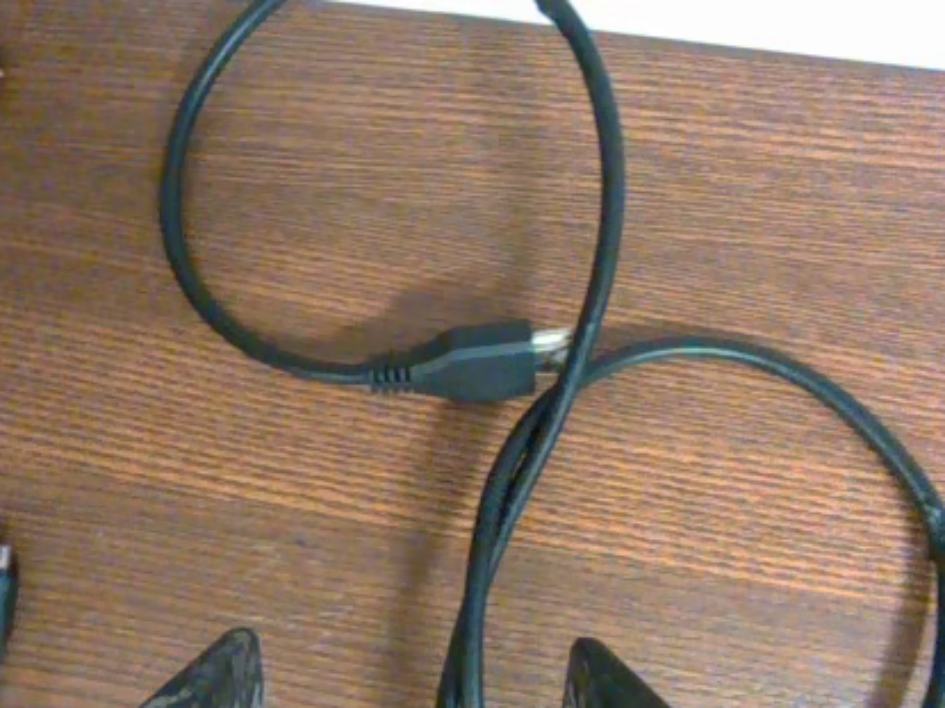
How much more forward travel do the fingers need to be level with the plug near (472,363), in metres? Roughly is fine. Around 0.10 metres to go.
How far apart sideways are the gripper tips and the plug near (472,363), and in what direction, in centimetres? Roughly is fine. 1 centimetre to the right or so.
